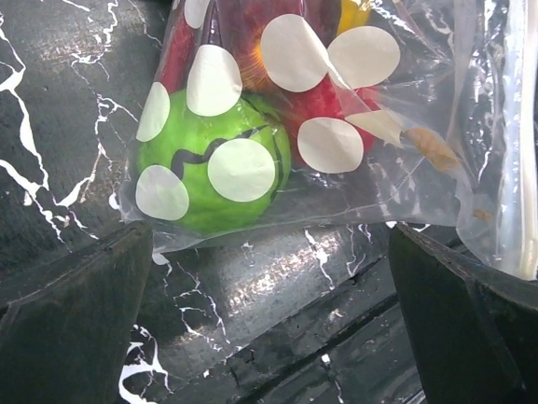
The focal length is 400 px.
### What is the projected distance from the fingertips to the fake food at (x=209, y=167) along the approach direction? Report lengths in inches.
Around 1.5in.

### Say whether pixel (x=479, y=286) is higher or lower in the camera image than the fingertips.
Lower.

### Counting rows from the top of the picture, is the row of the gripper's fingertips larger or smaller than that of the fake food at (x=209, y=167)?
Larger.

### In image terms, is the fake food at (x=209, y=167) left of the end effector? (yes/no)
Yes.

